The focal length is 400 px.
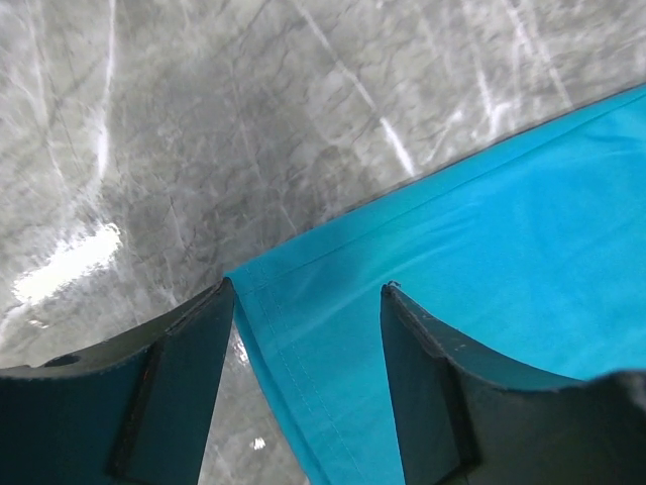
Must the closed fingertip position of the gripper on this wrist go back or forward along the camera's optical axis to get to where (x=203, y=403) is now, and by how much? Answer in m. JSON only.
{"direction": "back", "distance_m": 0.034}

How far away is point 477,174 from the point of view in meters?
0.216

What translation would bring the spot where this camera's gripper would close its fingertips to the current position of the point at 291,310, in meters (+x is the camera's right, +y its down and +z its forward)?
(-0.009, 0.014, 0.043)

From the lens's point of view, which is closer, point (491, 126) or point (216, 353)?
point (216, 353)

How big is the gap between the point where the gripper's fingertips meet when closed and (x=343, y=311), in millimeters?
58

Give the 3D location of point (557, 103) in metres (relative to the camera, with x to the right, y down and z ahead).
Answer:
(0.139, -0.083, 0.230)

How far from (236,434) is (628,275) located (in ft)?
0.896

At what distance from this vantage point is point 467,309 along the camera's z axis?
0.228 m

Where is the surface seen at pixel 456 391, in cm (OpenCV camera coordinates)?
(2.3, 2.5, 6.6)

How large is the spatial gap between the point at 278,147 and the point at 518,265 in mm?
159

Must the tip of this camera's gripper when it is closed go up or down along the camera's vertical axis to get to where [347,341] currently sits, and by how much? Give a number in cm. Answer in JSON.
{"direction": "down", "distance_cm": 3.2}

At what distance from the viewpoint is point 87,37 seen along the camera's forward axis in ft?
0.494

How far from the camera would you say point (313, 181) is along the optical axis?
0.188m

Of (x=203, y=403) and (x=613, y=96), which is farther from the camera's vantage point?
(x=613, y=96)

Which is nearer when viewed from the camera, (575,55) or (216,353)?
(216,353)

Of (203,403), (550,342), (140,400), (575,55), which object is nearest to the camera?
(140,400)

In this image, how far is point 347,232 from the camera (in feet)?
0.644

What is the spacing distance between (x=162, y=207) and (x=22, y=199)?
0.165 ft

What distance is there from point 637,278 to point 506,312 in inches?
4.49

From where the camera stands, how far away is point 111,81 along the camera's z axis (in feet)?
0.509

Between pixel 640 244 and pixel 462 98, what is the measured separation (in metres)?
0.173

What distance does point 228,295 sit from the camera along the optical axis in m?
0.143

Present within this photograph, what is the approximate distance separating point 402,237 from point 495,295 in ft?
0.243

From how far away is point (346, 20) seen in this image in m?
0.182

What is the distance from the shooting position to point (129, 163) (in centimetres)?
16.1

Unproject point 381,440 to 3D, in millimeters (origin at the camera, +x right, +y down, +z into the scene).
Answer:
(33, 109, 220)

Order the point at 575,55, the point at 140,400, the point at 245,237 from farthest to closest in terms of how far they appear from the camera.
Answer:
the point at 575,55 > the point at 245,237 > the point at 140,400
